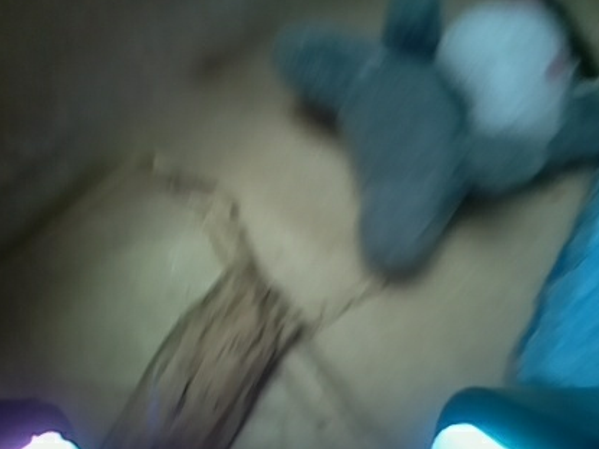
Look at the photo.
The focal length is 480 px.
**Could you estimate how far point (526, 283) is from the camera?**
11.3 cm

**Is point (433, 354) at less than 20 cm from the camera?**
yes

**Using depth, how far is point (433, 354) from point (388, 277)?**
2.0 cm

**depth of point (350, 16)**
12.5 cm

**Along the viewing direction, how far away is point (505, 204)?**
11.7 cm

